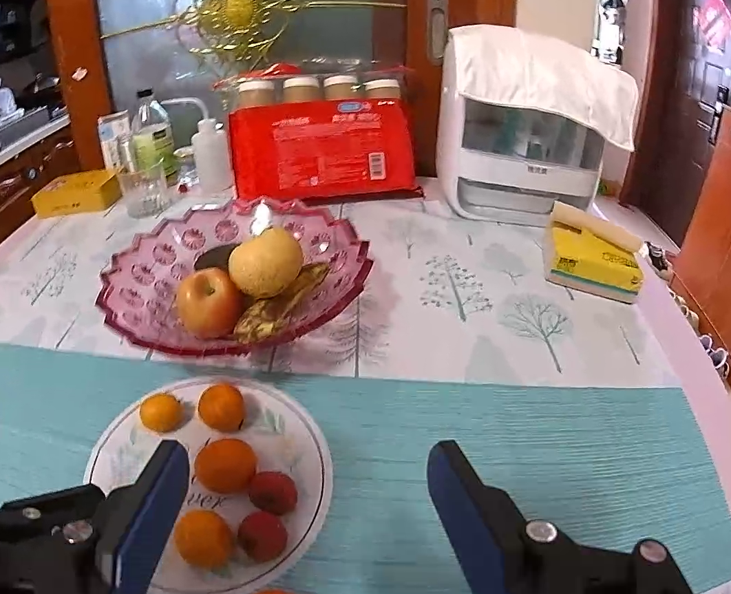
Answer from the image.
> Is the surface at (416, 524) out past 60 cm from the camera?
no
> How far into the scene is the surface at (184, 547), counting from the camera?
Depth: 21.2 cm.
> Measure the straight-line distance from the surface at (104, 181) to the surface at (346, 491).
Estimated: 69.4 cm.
> If I'm looking through this camera, how far away is the surface at (570, 331)?
Around 44.6 cm.
